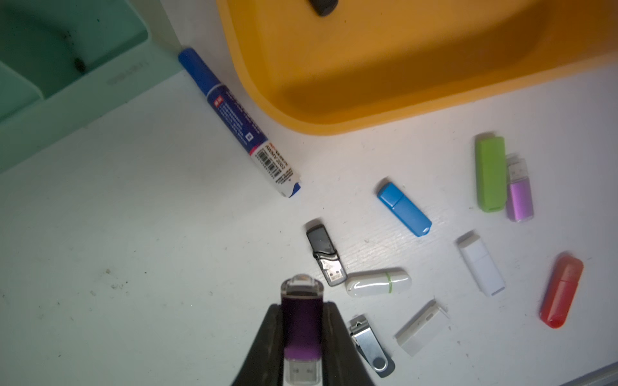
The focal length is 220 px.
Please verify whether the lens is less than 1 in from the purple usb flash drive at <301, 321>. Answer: nope
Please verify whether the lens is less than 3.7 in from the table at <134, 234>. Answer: nope
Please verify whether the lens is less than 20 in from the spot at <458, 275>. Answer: yep
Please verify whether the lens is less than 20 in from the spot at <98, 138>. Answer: yep
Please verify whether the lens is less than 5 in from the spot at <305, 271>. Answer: nope
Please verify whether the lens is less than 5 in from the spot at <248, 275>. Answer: nope
